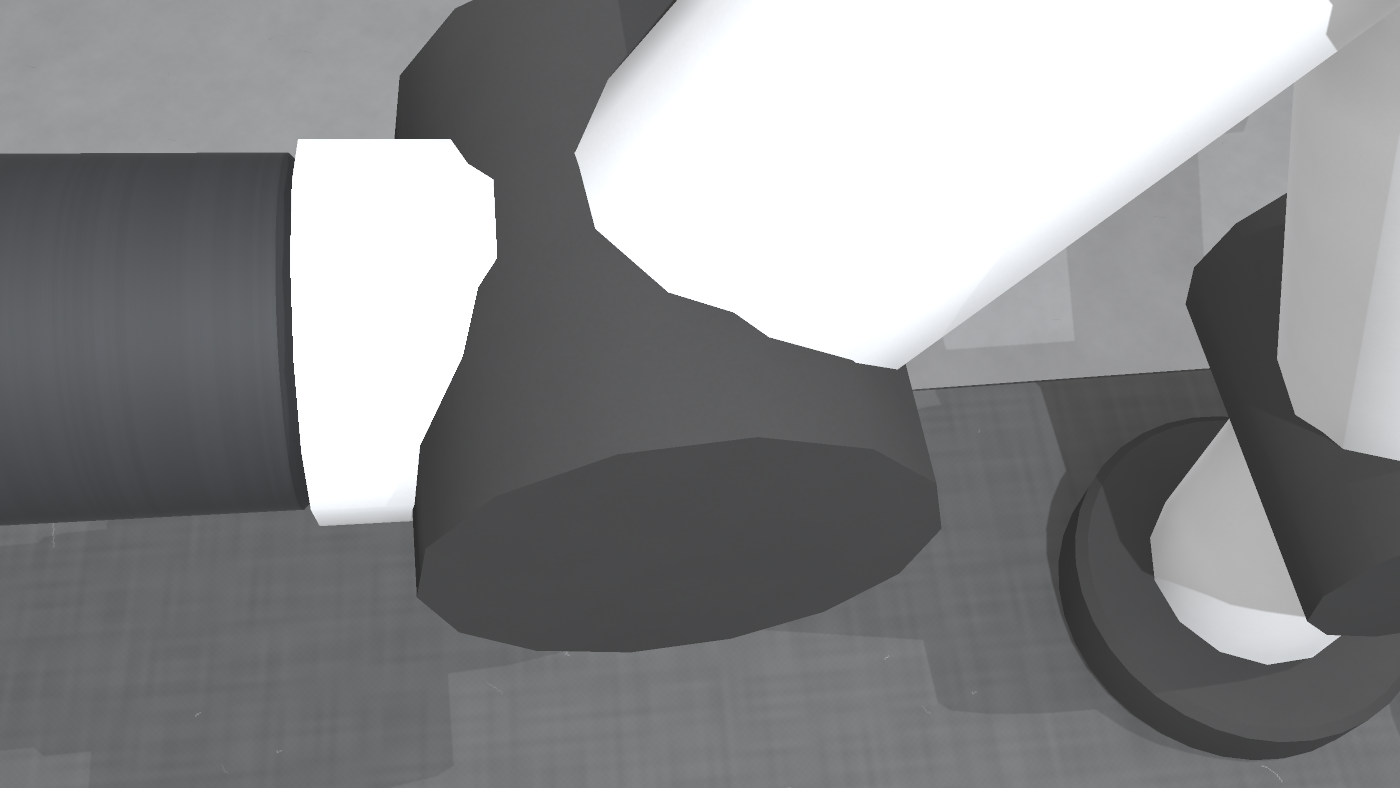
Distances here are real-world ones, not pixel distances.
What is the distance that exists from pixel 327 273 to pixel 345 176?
0.022 m

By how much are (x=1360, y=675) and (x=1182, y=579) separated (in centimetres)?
7.8

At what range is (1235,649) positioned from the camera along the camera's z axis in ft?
1.655

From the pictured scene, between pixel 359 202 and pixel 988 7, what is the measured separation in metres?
0.121

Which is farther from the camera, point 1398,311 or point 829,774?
point 829,774

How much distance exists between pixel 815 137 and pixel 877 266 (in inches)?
0.97

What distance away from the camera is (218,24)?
1.751m

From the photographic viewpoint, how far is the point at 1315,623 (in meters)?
0.402

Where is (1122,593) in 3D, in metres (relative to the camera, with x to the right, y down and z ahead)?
(0.163, 0.077, 0.521)

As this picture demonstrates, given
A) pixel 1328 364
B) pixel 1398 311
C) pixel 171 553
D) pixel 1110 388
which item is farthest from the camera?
pixel 1110 388

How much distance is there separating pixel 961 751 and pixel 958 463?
4.94 inches

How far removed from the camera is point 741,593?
11.24 inches

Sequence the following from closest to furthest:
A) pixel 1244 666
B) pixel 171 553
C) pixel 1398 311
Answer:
pixel 1398 311, pixel 1244 666, pixel 171 553

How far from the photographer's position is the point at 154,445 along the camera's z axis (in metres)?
0.245

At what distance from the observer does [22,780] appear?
51.5 cm

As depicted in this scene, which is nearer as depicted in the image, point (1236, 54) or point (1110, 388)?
point (1236, 54)

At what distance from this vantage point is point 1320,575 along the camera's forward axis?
14.92 inches

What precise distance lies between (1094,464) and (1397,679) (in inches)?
5.64

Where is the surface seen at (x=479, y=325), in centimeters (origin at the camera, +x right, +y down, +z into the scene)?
(-4.0, -1.2, 24.3)

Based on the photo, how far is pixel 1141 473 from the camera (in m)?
0.546

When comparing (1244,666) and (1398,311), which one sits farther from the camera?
(1244,666)

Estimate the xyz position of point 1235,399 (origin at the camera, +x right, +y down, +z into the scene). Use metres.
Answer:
(0.167, 0.002, 0.419)

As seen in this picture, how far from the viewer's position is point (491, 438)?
0.232 meters
